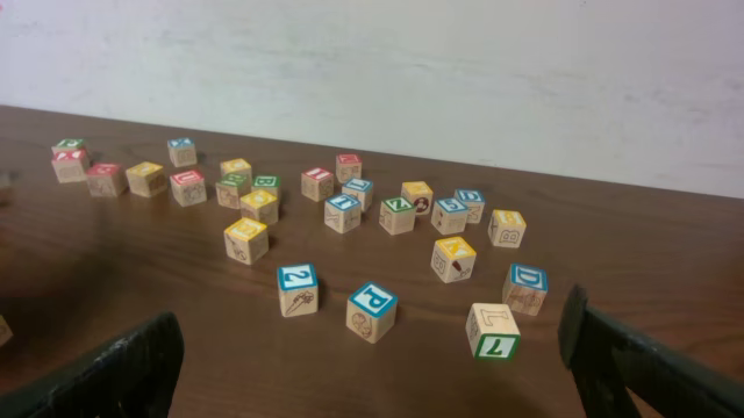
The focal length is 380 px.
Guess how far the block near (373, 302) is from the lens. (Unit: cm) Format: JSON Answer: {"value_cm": 29.3}
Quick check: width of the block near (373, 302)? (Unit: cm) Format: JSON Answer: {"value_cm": 4.2}
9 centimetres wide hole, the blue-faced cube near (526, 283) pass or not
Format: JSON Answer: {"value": true}
